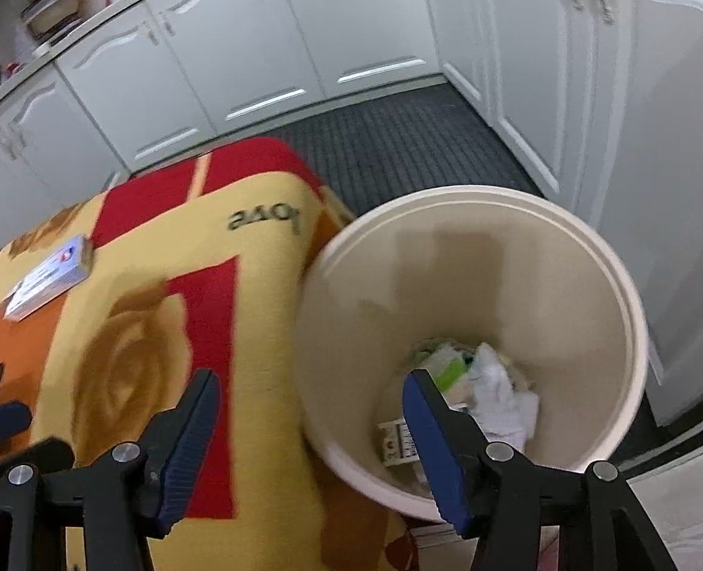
The distance separating the cream bin seen at [426, 205] and the dark ribbed mat seen at [395, 140] is roughly 93 cm.
The distance separating the point at [143, 147] and the point at [108, 162] is roughly 17 cm.
The distance separating the point at [21, 421] and the point at [66, 103] is roughly 149 cm.
The distance separating the point at [530, 281] and the point at [419, 229] is roughly 12 cm.
